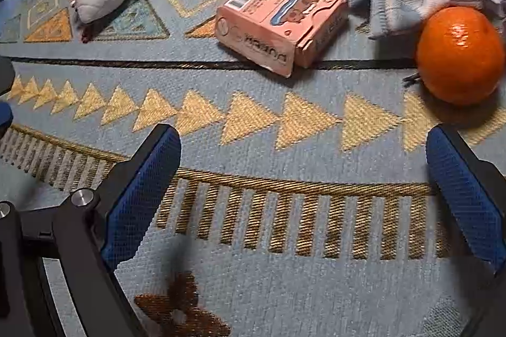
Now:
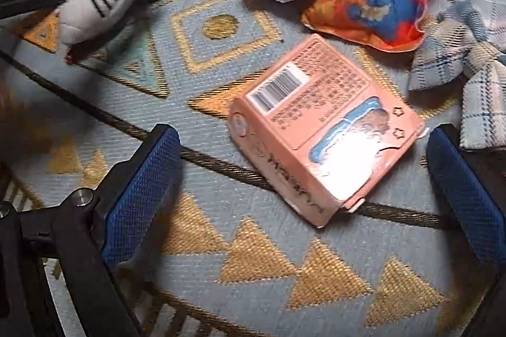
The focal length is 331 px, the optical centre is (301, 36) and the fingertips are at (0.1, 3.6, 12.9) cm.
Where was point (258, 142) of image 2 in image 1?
[236, 30]
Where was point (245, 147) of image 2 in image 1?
[228, 41]
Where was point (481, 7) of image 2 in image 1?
out of view
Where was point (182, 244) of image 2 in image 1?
[190, 125]
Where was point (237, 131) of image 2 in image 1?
[221, 33]
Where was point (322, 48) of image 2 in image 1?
out of view
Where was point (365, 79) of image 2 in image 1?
out of view
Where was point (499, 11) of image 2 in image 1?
out of view
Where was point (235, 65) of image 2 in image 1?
[215, 5]
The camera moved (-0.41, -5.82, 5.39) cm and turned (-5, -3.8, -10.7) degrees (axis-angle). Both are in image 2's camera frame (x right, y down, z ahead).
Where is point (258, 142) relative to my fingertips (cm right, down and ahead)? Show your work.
Match in image 1: (236, 30)
Lens distortion: small
Corrected for the turn = (236, 30) rotated by (5, 3.8, 10.7) degrees = (263, -9)
Disparity in y = -9 − 142 = -151 px
Pixels from centre = -9 − 36 = -45 px
Depth = (focal length × move down − pixels from centre × move ahead) / disparity = (331 × (-5.82) − (-45) × 5.39) / (-151) = (-1926.42 − (-242.55)) / (-151) = -1683.87 / (-151) = 11.2 cm
Right of the camera = (x − centre x) × depth / focal length = (258 − 301) × 11.2 / 331 = -1.5 cm
Down from the camera = (y − centre y) × depth / focal length = (142 − 36) × 11.2 / 331 = 3.6 cm
Offset = (right, down, depth) − fingertips = (-1.5, 3.6, 11.2) − (0.1, 3.6, 12.9) = (-1.6, 0.0, -1.7) cm
Between the fingers? yes
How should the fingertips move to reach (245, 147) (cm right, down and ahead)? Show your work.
Match in image 1: (228, 41)
Lens distortion: small
Corrected for the turn = (228, 41) rotated by (5, 3.8, 10.7) degrees = (253, 1)
Disparity in y = 1 − 147 = -146 px
Pixels from centre = 1 − 36 = -35 px
Depth = (focal length × move down − pixels from centre × move ahead) / disparity = (331 × (-5.82) − (-35) × 5.39) / (-146) = (-1926.42 − (-188.65)) / (-146) = -1737.77 / (-146) = 11.9 cm
Right of the camera ≈ -2.1 cm
Down from the camera ≈ 4.2 cm
Offset = (right, down, depth) − fingertips = (-2.1, 4.2, 11.9) − (0.1, 3.6, 12.9) = (-2.2, 0.6, -1.0) cm
Between the fingers? maybe
